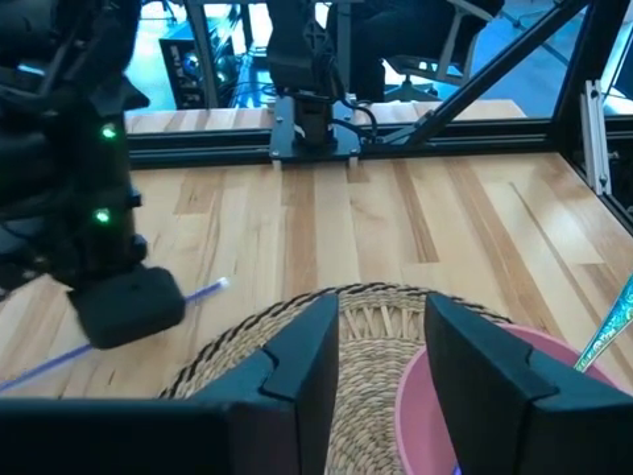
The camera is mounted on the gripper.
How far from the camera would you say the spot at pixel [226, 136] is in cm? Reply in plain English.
It's roughly 66.1 cm from the lens.

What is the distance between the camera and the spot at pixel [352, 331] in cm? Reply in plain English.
Close to 39.3 cm.

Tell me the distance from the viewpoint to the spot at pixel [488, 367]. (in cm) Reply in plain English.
Somewhere near 6.8 cm.

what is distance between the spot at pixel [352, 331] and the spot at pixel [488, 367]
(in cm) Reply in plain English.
I'd say 33.2 cm.

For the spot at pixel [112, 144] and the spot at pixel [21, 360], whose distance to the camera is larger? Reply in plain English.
The more distant is the spot at pixel [21, 360].

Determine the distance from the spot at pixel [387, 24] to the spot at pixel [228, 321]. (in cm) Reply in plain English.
Around 194.8 cm, point to point.

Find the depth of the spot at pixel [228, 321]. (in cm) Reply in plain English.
Looks like 41.7 cm.

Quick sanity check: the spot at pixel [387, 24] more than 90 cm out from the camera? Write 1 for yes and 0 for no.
1

